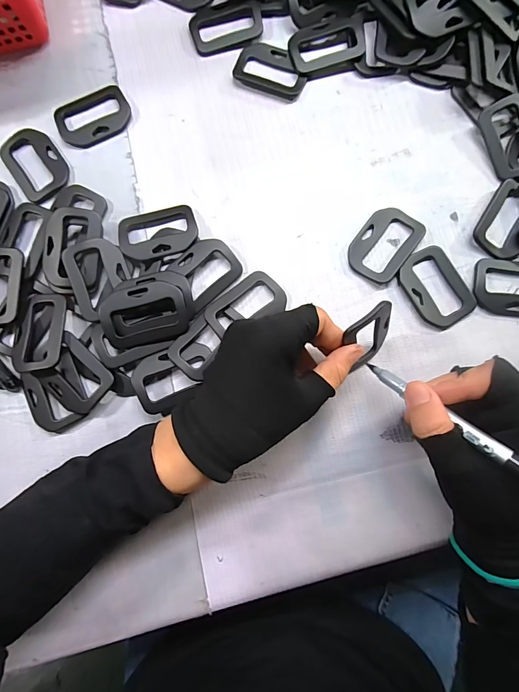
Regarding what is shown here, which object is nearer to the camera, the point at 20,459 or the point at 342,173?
the point at 20,459

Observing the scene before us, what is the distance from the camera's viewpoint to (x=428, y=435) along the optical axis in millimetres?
205

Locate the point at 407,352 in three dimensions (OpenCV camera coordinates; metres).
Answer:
(0.112, 0.005, 0.273)

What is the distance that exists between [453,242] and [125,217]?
260mm

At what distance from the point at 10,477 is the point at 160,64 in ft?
1.170

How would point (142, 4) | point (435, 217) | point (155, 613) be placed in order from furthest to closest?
point (142, 4)
point (435, 217)
point (155, 613)

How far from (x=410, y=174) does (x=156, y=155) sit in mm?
210

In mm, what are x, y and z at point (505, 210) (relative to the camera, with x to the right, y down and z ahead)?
(195, -107, 287)

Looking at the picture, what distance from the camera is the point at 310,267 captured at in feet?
0.937

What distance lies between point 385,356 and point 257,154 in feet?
0.644

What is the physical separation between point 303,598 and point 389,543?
136mm

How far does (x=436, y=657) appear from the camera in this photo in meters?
0.377

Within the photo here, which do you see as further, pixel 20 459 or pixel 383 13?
pixel 383 13

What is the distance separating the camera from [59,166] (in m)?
0.300

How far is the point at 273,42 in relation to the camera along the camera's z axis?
1.022 feet

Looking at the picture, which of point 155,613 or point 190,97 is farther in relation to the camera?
point 190,97

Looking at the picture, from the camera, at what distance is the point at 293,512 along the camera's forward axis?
0.853 ft

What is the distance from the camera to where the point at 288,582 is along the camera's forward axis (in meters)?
0.253

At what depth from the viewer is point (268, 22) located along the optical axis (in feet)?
1.042

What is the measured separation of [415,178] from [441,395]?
18.3cm

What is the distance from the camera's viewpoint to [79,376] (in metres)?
0.274

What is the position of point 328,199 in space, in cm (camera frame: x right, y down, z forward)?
(5.6, -11.9, 29.3)

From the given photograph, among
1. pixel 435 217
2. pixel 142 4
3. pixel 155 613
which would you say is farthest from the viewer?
pixel 142 4
